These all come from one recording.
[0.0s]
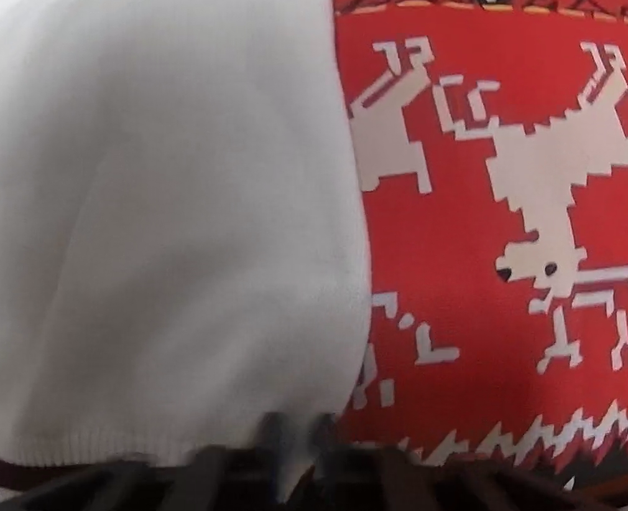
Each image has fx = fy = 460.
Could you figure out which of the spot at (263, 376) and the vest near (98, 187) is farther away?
the vest near (98, 187)
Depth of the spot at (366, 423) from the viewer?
about 6.5 inches
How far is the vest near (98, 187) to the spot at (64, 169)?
about 1.0 inches
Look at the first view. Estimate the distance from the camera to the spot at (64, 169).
about 7.8 inches
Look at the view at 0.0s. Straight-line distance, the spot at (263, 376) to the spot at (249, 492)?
about 3.3 inches
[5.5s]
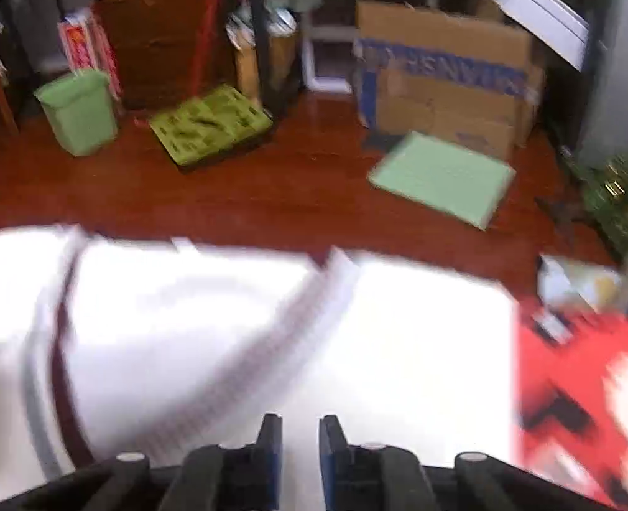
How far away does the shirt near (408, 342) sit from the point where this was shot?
about 8.3 inches
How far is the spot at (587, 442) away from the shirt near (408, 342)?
about 3.9 inches
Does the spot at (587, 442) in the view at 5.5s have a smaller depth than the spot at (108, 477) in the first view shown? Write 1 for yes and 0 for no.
0
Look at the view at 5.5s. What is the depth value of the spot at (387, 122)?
about 53.8 inches
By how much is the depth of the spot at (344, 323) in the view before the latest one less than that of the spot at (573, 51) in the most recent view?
34.2 inches
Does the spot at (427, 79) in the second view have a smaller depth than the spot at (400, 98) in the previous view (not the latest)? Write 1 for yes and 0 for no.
0
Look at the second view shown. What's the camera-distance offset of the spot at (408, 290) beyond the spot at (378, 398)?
about 1.7 inches
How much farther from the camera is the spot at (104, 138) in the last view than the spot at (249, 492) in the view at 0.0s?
54.0 inches
